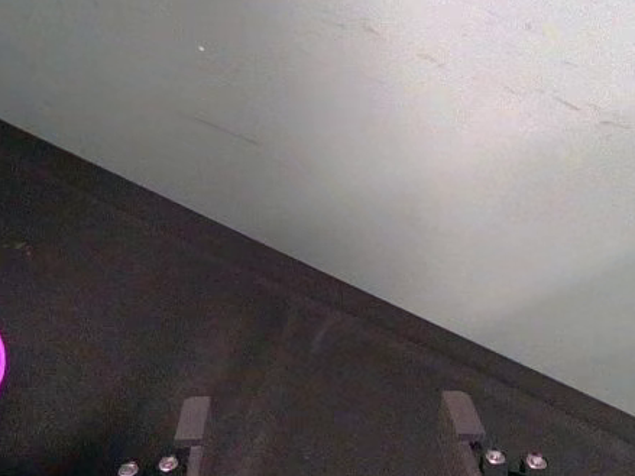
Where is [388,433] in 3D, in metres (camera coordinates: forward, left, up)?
(0.314, -0.038, -0.105)

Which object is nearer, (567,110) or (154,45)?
(567,110)

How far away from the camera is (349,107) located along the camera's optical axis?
67.4cm

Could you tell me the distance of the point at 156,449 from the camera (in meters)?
0.258

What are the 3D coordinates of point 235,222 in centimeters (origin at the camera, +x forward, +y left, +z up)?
(78.0, 11.4, 2.2)

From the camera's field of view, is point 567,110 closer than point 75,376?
No

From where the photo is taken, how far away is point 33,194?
0.382m

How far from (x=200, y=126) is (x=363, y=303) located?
1.389ft

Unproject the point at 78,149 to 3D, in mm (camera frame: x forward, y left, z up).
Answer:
(803, 347, 128)

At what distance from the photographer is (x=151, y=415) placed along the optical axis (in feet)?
0.889

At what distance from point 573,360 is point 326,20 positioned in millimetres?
514

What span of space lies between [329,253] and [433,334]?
1.203ft

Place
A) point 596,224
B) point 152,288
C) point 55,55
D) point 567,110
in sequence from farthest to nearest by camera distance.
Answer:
point 55,55 → point 596,224 → point 567,110 → point 152,288

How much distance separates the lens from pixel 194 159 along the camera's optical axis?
29.85 inches

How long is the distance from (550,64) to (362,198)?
0.852 ft

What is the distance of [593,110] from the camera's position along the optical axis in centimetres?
60.5

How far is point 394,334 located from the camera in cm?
39.0

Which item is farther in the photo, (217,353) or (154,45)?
(154,45)

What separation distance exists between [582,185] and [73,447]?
580 mm

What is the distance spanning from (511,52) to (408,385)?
40.8 cm

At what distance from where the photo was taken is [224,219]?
782 millimetres

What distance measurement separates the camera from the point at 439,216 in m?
0.701

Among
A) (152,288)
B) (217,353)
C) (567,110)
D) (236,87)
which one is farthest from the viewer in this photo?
(236,87)
